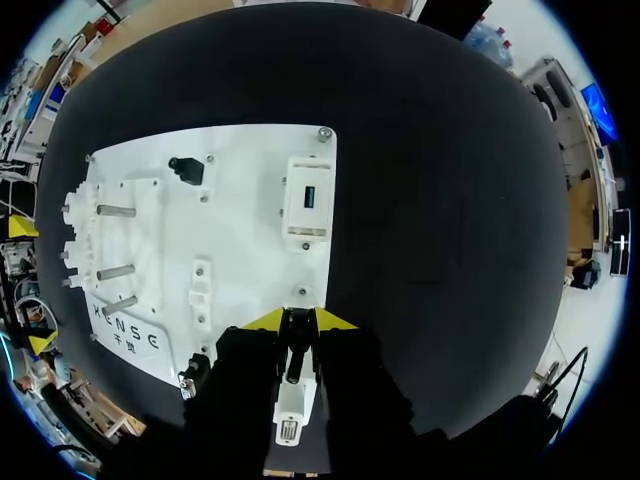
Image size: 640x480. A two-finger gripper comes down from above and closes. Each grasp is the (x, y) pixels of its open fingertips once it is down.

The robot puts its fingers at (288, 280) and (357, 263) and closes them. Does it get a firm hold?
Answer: No

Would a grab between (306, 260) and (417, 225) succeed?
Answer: No

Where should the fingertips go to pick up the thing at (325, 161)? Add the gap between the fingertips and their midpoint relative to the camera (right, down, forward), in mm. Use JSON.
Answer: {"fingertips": [[270, 199], [348, 204]], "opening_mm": 50, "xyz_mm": [0, -21, 134]}

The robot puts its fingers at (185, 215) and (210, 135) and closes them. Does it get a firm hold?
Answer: Yes

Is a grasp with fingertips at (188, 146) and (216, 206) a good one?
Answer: Yes

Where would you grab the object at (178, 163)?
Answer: [[193, 199], [203, 150]]

